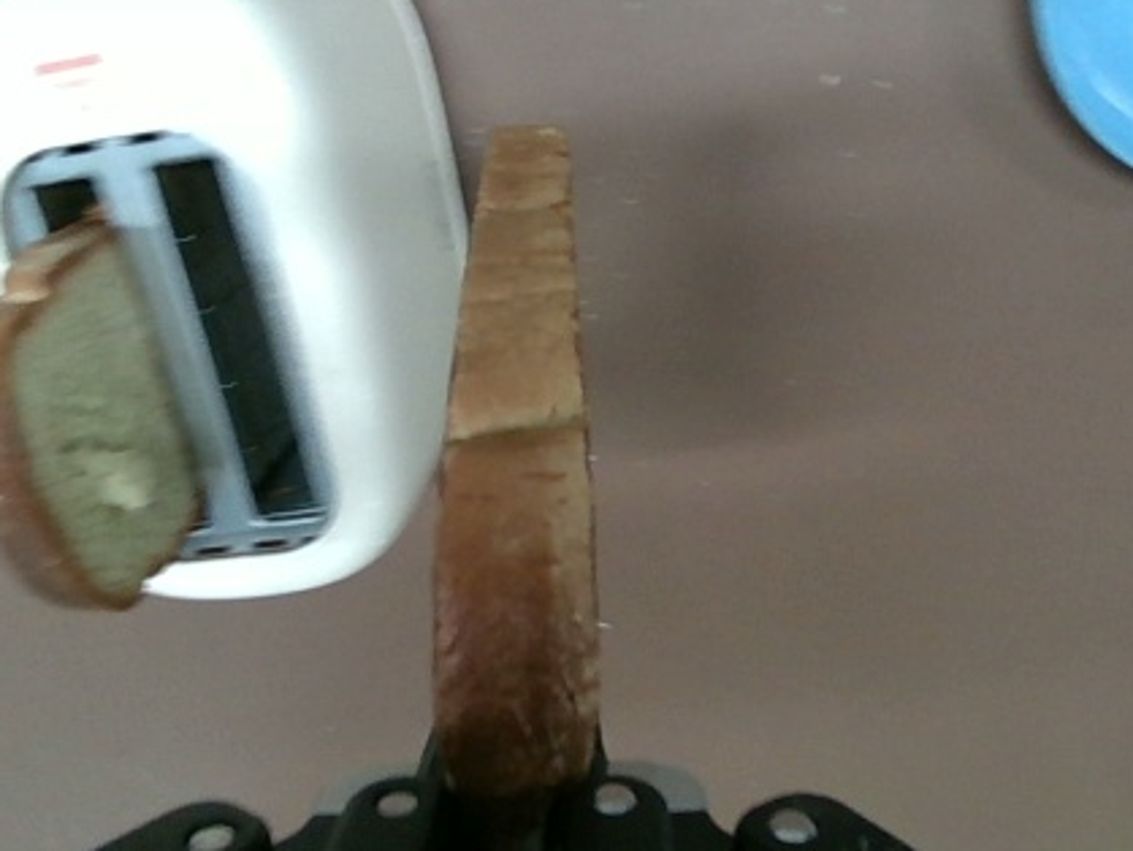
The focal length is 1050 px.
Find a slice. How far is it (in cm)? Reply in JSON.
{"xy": [82, 472], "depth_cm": 30.4}
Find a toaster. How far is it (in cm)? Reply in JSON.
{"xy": [234, 93], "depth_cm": 30.8}
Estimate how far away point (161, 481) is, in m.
0.340
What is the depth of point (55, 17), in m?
0.305
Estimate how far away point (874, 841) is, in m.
0.108
